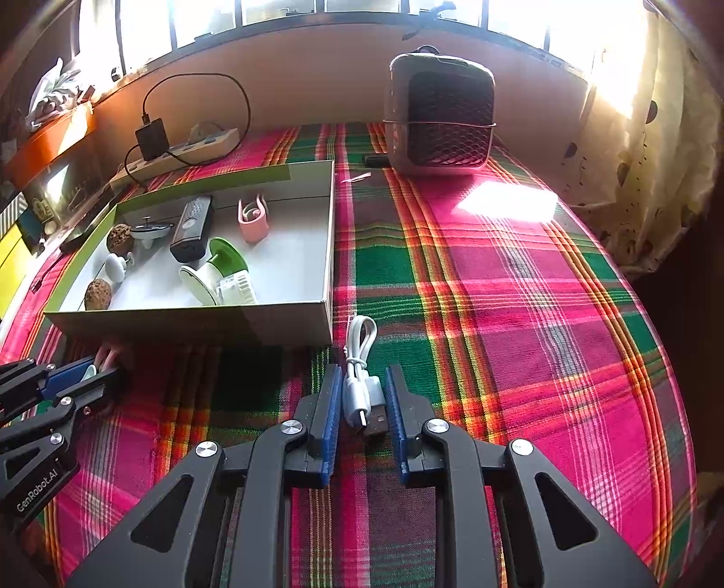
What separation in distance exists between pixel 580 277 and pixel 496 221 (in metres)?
0.09

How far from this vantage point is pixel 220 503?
0.175ft

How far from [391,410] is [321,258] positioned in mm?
115

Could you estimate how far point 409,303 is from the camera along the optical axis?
0.519 feet

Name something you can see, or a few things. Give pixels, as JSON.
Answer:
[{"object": "white USB cable", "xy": [360, 362]}, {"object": "small mesh-fronted heater", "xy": [441, 118]}]

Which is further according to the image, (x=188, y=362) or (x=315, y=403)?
(x=188, y=362)

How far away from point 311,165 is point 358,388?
17.7cm

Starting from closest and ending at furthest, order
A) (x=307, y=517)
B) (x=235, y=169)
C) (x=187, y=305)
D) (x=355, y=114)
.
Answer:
(x=307, y=517) → (x=187, y=305) → (x=235, y=169) → (x=355, y=114)

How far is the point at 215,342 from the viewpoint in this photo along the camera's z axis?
0.13 metres

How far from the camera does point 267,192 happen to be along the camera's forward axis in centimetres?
21.8

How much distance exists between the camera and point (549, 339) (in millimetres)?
140

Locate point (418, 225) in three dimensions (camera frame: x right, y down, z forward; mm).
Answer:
(45, -60, 205)

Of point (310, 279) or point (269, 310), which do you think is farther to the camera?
point (310, 279)

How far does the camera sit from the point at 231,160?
320 millimetres

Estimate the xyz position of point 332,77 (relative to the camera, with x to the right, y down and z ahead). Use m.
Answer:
(-0.046, -0.379, 0.352)

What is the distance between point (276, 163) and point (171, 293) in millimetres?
215

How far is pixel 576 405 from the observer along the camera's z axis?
0.367ft

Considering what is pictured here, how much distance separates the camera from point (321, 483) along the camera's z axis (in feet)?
0.21
